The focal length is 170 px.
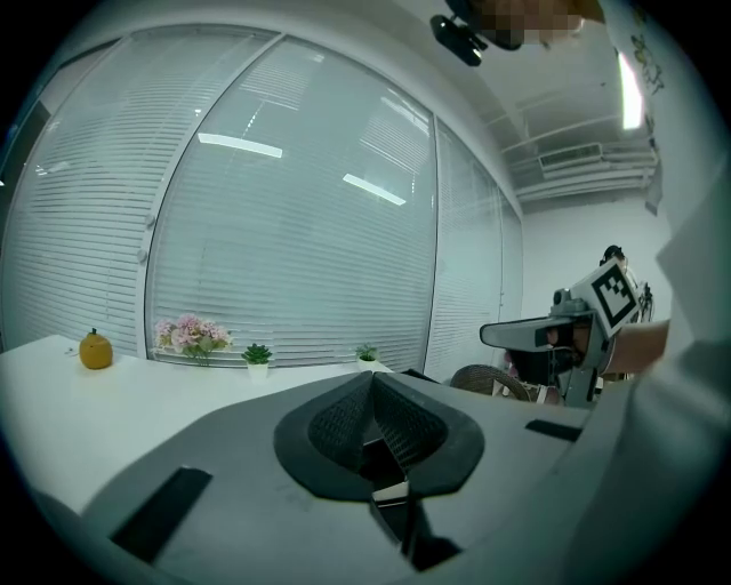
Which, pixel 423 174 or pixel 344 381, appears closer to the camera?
pixel 344 381

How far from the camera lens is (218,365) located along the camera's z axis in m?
0.364

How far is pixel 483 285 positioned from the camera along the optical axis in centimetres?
106.8

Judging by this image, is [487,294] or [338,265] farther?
[487,294]

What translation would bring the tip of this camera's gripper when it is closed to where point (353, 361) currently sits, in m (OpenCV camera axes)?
(-0.054, 0.206, 0.480)

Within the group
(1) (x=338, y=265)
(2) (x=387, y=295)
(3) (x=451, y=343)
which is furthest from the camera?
(3) (x=451, y=343)

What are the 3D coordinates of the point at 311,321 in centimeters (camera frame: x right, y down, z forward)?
(-17.1, 10.0, 51.7)

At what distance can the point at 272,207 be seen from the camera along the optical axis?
447 mm

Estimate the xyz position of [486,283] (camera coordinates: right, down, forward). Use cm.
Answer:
(85.2, -3.9, 108.5)

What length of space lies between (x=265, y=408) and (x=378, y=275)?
597 mm

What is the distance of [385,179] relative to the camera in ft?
2.144

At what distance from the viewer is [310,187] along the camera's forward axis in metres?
0.502

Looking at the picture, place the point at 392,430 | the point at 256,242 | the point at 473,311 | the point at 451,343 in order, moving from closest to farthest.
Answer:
the point at 392,430 < the point at 256,242 < the point at 451,343 < the point at 473,311

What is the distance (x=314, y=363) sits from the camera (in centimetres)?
52.0

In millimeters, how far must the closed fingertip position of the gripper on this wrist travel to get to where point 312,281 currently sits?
450

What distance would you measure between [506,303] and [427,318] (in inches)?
44.04

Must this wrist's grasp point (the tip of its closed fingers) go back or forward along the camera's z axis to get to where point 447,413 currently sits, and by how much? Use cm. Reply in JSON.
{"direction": "back", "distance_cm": 5.1}

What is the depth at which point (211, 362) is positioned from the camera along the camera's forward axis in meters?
0.355

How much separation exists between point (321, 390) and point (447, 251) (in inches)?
36.42

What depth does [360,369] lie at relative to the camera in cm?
51.3

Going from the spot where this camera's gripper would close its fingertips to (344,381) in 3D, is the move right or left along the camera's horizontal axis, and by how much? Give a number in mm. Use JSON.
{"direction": "left", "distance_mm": 21}

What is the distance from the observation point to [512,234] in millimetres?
1417

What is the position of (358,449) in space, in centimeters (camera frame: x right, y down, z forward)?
(-0.5, 9.2, 7.8)

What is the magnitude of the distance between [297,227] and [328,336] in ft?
1.171

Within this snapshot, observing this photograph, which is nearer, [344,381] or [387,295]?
[344,381]

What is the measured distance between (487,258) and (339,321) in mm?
1149

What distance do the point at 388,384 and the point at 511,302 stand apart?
6.256 feet
